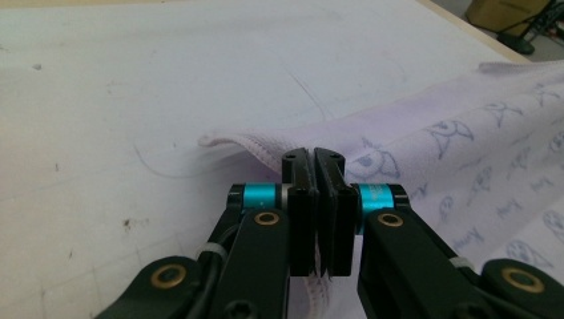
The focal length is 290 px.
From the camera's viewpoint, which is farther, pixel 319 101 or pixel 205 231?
pixel 319 101

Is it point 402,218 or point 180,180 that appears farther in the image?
point 180,180

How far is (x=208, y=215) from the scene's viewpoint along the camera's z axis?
0.165 metres

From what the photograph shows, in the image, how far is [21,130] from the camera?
17.6 cm

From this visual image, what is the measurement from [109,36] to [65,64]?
0.166 ft

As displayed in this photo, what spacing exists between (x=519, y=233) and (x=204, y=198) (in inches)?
8.50

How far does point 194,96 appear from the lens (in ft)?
0.739

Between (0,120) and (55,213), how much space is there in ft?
0.271

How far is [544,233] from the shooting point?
0.672 feet

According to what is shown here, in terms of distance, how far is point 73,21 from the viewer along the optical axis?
257 millimetres

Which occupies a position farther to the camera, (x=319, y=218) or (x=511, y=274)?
(x=319, y=218)

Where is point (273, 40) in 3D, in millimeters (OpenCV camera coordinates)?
(-9, -125, 301)

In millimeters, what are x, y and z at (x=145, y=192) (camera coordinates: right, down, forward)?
(-79, 19, 166)

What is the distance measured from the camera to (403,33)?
1.243 feet

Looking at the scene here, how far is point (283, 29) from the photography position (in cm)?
32.1

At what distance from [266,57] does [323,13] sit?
0.143m

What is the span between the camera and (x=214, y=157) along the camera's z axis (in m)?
0.192

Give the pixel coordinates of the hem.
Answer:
(266, 152)
